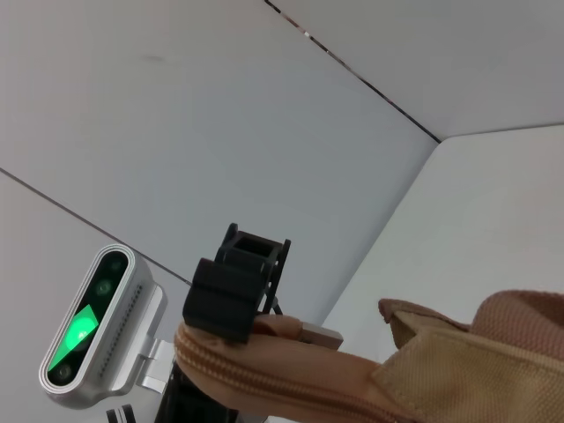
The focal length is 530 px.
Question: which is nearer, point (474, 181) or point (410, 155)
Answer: point (474, 181)

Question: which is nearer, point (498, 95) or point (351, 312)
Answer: point (498, 95)

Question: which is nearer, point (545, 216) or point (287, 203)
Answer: point (545, 216)

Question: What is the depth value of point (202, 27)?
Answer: 29.6 inches

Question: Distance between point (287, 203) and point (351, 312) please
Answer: 7.3 inches

